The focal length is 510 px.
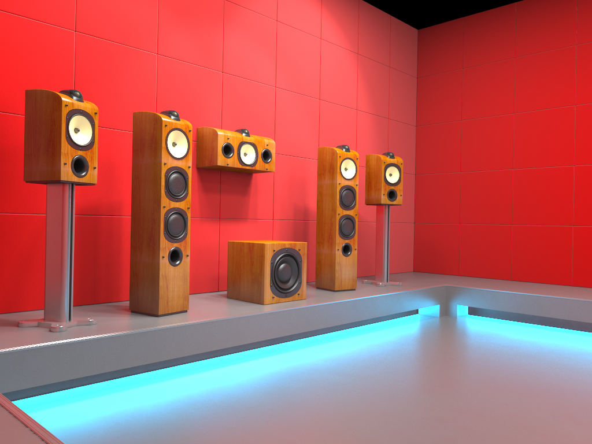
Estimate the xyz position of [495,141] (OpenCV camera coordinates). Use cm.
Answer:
(184, -74, 471)

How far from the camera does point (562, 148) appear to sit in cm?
431

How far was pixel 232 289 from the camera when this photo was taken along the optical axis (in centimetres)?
318

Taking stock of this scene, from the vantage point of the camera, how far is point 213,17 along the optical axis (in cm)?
344

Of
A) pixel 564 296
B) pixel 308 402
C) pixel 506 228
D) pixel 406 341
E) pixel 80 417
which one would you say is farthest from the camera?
pixel 506 228

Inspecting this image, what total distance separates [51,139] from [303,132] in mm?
2215

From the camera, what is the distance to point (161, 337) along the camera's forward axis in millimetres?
2298

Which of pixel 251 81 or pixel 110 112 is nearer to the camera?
pixel 110 112

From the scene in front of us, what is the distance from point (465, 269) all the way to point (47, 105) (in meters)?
3.92

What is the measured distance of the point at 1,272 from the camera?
8.35 feet

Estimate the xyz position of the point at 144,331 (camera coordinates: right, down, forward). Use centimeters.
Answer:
(-66, 48, 223)

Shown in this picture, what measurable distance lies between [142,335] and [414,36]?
4.29m

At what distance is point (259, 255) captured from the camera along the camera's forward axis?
9.87ft

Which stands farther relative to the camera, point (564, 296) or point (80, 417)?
point (564, 296)

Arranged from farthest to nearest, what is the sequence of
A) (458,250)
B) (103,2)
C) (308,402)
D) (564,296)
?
1. (458,250)
2. (564,296)
3. (103,2)
4. (308,402)

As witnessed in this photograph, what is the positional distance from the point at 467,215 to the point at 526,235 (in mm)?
574

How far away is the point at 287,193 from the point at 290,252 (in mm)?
928

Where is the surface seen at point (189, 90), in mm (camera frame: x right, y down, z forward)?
(-687, -851, 3318)

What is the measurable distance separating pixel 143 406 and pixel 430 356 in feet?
5.22

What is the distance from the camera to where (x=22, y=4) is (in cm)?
260

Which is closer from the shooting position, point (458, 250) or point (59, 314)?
point (59, 314)

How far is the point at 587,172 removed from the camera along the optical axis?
13.7 feet

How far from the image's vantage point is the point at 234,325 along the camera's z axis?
2.60m
